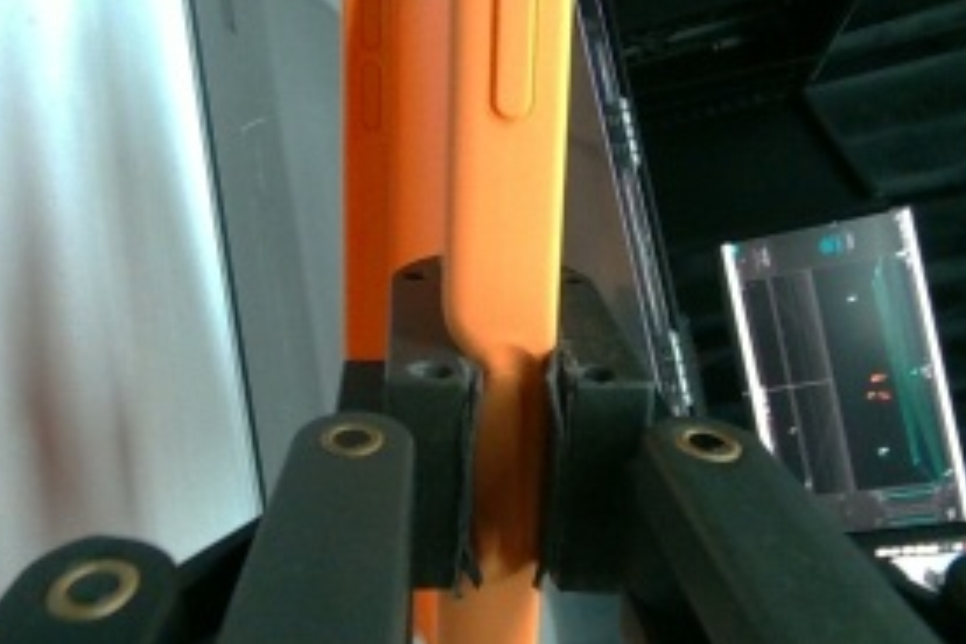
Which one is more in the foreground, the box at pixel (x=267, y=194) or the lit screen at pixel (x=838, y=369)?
the box
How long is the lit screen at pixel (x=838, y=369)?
approximately 59.9cm
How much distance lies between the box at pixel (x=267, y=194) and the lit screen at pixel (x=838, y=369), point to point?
approximately 156.2cm
